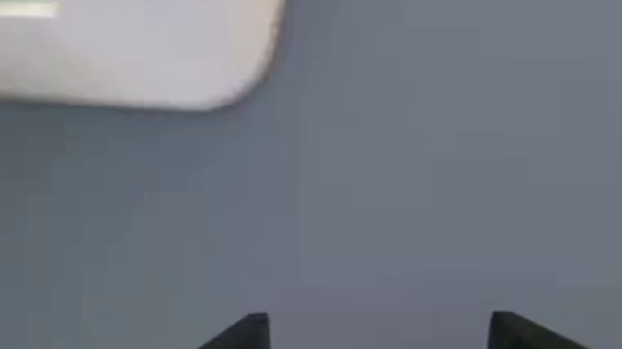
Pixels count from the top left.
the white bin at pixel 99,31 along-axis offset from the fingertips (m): 0.042
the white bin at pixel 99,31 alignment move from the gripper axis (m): 0.067 left; 0.060 up
